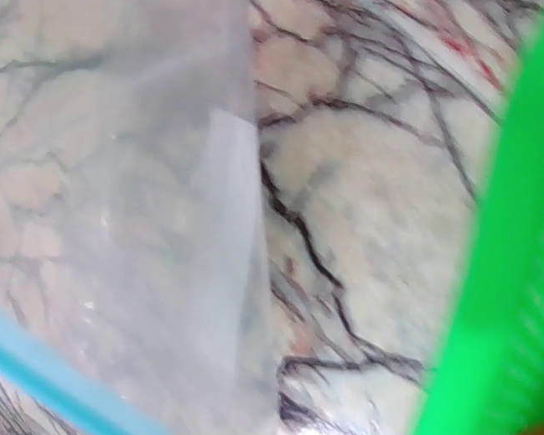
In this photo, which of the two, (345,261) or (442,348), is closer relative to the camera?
(442,348)

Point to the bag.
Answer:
(104,186)

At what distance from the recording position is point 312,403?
26.1 centimetres

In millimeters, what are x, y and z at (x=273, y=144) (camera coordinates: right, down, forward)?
(1, -36, 275)

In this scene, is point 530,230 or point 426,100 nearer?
point 530,230

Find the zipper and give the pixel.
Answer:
(22, 354)

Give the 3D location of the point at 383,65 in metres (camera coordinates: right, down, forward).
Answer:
(0.051, -0.069, 0.246)

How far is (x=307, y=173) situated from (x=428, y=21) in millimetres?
92

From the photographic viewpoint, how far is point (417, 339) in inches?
9.29

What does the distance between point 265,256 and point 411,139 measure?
0.281 ft

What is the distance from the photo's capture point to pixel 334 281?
25.8cm

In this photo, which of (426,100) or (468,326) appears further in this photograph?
(426,100)

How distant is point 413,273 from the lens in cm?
23.8

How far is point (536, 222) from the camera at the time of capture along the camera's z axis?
129 mm

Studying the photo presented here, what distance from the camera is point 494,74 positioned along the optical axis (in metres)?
0.220

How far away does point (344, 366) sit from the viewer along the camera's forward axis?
254 mm

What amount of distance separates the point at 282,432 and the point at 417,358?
82 mm

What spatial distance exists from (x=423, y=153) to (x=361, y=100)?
0.127 feet

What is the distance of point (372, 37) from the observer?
249 mm
